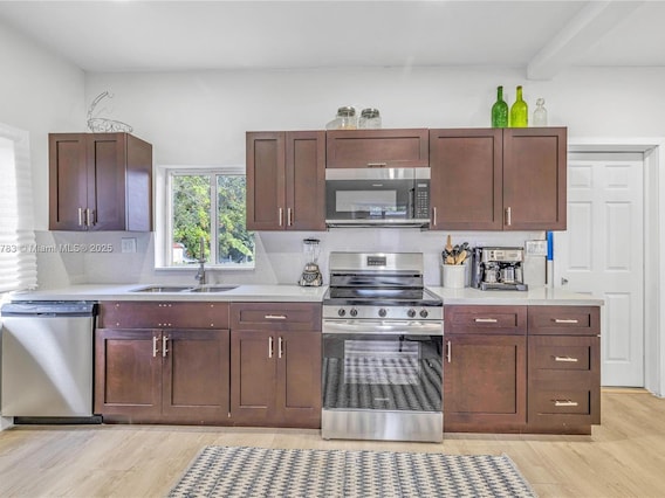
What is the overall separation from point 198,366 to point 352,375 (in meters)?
1.03

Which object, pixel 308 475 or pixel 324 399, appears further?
pixel 324 399

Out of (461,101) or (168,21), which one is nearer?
(168,21)

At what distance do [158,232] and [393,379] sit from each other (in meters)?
2.29

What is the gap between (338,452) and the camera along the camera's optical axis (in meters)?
2.46

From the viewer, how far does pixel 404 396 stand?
262 centimetres

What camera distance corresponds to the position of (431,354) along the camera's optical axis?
262 cm

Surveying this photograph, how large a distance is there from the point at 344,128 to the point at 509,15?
1.29 m

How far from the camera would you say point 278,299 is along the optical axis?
9.07 ft

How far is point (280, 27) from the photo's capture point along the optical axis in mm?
2826

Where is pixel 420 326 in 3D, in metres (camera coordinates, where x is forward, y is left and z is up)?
(2.62, -0.55, -0.49)

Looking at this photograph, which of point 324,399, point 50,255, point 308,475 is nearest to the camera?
point 308,475

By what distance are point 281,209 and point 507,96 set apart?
80.9 inches

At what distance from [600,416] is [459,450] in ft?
3.05

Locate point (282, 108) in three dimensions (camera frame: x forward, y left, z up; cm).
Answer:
(349, 41, 117)

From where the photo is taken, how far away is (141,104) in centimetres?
355

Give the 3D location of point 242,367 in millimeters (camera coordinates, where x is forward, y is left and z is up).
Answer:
(2768, 591, -785)

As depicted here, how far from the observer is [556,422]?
2617 mm

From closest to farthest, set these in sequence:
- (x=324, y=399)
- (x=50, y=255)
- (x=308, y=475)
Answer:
(x=308, y=475) → (x=324, y=399) → (x=50, y=255)

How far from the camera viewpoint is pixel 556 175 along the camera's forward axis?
2.96m

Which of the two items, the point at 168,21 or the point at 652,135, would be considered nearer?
the point at 168,21

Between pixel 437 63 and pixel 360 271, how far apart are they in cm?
179

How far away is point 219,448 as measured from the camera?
8.24ft
